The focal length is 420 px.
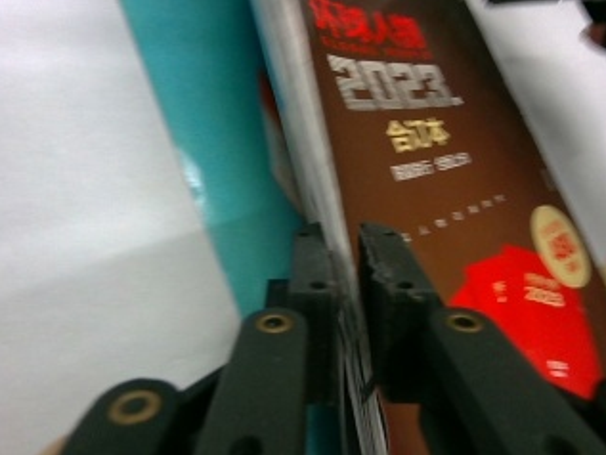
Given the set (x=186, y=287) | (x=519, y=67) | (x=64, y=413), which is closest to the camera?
(x=64, y=413)

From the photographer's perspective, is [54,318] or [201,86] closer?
[54,318]

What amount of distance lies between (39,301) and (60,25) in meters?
0.075

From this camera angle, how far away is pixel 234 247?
4.60 inches

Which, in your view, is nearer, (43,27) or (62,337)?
(62,337)

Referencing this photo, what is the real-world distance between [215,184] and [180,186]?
1.0cm

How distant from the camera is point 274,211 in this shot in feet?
0.370

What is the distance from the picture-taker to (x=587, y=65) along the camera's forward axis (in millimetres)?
364

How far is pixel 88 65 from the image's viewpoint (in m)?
0.113

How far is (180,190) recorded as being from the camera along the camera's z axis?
11.5cm

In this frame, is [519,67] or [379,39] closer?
[379,39]

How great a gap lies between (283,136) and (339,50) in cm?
5.3

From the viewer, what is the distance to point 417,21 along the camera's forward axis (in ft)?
0.688

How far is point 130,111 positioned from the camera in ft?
0.377

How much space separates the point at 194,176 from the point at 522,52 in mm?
276

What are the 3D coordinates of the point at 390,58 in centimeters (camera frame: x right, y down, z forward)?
(4.0, -7.6, 18.5)

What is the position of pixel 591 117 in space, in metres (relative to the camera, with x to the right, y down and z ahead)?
(0.228, -0.087, 0.321)

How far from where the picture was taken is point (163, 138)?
0.117 m

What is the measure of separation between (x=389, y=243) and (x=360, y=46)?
0.113 metres

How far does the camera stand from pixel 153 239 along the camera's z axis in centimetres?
10.6

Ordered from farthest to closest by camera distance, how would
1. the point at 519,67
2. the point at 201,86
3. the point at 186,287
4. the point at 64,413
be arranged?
the point at 519,67 → the point at 201,86 → the point at 186,287 → the point at 64,413

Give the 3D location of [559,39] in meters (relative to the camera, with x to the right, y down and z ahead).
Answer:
(0.218, -0.160, 0.346)
